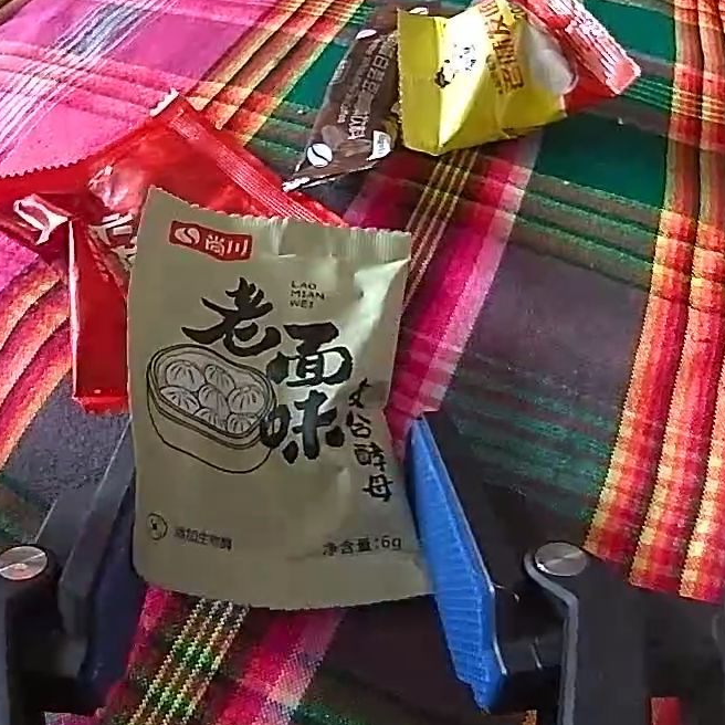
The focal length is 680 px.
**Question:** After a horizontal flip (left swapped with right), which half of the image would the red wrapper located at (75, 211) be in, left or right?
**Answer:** Right.

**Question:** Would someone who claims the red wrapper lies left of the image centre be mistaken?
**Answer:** No.

